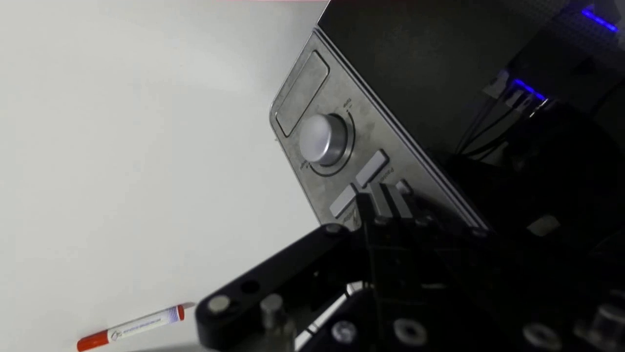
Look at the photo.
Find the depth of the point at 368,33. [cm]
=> 19.4
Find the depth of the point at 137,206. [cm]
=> 31.1
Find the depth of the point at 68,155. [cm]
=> 24.6
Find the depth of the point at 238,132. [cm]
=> 29.3
